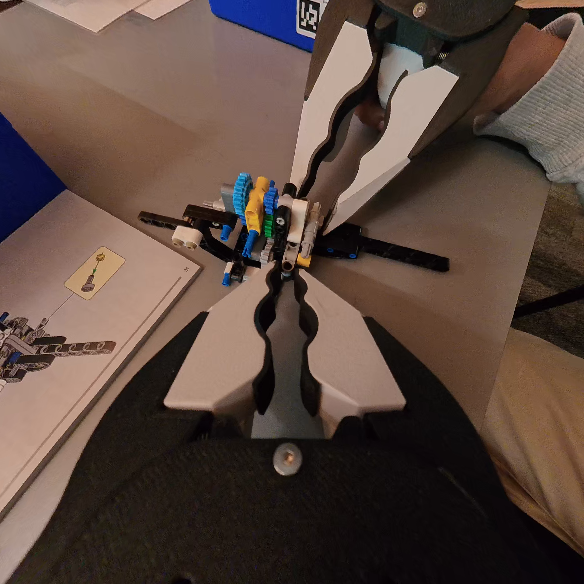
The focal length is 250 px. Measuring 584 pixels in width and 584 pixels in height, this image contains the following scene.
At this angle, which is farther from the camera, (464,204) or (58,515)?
(464,204)

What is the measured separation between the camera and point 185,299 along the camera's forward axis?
0.167m

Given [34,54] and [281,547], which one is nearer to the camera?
[281,547]

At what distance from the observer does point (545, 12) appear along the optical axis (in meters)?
0.212

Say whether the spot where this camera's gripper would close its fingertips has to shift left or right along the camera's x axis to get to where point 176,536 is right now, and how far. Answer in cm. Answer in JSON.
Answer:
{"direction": "left", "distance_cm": 1.9}

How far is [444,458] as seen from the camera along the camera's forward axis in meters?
0.054

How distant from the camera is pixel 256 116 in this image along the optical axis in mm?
233

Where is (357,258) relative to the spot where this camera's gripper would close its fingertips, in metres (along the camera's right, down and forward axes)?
(0.050, -0.011, 0.032)

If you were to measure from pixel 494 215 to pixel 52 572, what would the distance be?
0.940 feet

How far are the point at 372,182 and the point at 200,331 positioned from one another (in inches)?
4.96

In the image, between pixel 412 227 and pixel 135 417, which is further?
pixel 412 227

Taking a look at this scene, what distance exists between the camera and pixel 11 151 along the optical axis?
0.150 metres

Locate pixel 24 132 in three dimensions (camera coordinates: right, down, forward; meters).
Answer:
(-0.230, -0.138, 0.211)

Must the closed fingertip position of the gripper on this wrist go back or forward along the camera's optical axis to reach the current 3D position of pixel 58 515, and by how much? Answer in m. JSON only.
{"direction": "back", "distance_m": 0.107}

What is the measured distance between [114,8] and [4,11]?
0.115 m

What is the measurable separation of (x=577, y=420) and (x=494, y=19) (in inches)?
13.38

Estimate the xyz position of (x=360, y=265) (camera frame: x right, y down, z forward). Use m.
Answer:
(0.051, -0.020, 0.183)

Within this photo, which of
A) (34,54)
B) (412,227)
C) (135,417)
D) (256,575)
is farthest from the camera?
(34,54)

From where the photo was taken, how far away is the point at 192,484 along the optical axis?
0.047 m

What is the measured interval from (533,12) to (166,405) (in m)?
0.402

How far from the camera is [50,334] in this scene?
152 millimetres

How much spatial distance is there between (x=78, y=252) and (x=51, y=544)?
0.183 meters

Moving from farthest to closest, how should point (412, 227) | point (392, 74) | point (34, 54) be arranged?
1. point (34, 54)
2. point (412, 227)
3. point (392, 74)

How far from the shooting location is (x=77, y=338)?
152mm

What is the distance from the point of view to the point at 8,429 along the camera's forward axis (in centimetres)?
13.3

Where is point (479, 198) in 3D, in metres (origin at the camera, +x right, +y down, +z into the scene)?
(0.161, -0.080, 0.210)

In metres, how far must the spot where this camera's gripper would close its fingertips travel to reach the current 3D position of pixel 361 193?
0.062
